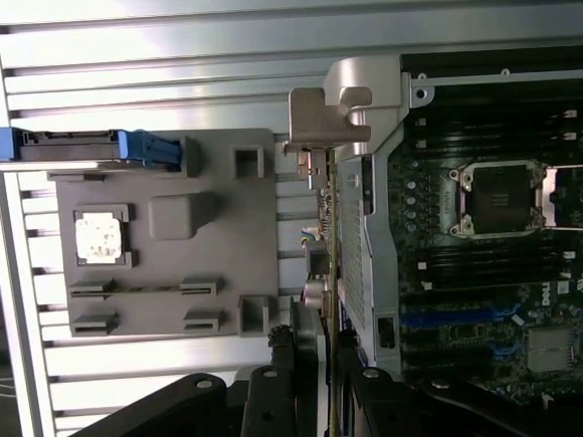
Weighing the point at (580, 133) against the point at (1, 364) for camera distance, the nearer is the point at (580, 133).
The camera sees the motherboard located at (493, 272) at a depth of 395 mm.
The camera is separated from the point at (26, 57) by 390 mm.
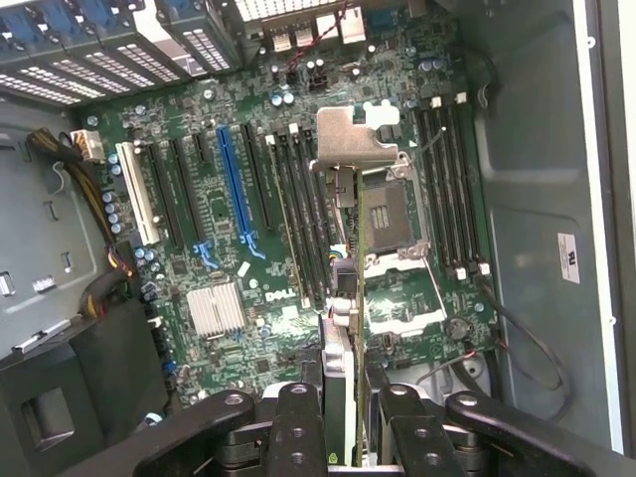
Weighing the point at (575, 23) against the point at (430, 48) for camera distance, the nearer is the point at (575, 23).
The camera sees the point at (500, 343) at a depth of 346 mm.
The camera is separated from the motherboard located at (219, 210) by 337 mm.
